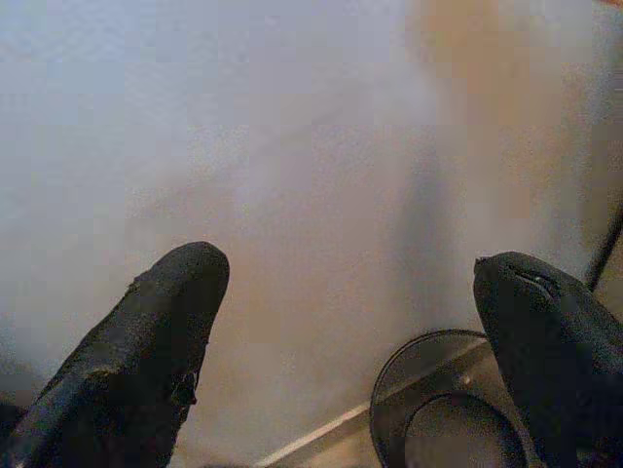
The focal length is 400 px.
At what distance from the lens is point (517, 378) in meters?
0.080

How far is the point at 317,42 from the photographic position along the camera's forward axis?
257 millimetres

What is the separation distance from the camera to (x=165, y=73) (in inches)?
9.18

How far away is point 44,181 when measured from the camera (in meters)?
0.245

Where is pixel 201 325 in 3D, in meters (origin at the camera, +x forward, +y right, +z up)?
(0.084, -0.024, -0.019)

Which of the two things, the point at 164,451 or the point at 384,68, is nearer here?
the point at 164,451

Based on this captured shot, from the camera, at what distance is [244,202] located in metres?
0.322

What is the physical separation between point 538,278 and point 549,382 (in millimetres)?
20

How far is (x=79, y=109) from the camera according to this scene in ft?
0.744

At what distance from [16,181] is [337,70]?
0.707 ft

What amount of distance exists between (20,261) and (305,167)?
215 millimetres

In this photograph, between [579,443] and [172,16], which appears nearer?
[579,443]

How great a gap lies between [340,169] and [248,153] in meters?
0.086

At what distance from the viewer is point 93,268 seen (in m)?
0.301

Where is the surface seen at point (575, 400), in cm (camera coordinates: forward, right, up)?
(6.4, 4.2, -2.7)

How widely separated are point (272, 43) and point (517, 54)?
22.0 centimetres

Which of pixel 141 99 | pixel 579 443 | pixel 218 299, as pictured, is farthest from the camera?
pixel 141 99

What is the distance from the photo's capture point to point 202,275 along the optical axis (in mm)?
85

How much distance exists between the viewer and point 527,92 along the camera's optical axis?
1.225 feet

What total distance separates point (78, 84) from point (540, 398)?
25.3 cm

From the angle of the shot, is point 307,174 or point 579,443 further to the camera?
point 307,174

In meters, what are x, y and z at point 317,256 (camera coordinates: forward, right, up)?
(0.411, 0.003, -0.024)

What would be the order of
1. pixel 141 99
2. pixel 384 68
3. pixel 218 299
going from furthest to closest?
1. pixel 384 68
2. pixel 141 99
3. pixel 218 299
